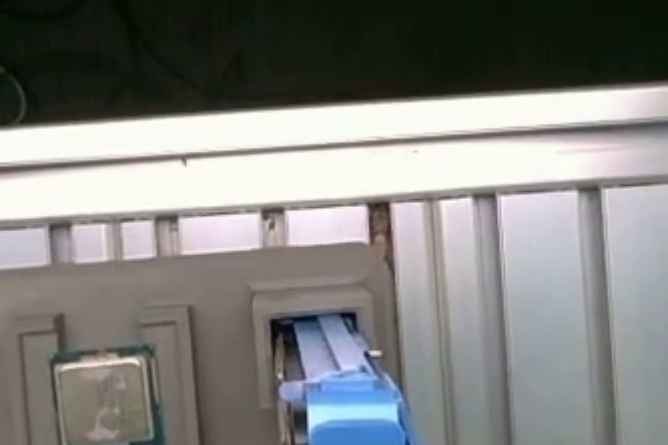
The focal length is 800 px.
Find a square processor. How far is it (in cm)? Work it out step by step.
Position in the image: (105, 389)
Edges: (57, 407), (155, 397)
Size in pixels = sqrt((155 - 57)^2 + (407 - 397)^2) = 99 px
True size: about 3.4 cm
Depth = focal length * true size / size in pixels = 800 * 3.4 / 99 = 27.5 cm
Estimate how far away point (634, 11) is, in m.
1.135
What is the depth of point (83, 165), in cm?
29.8
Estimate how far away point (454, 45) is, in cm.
112.7
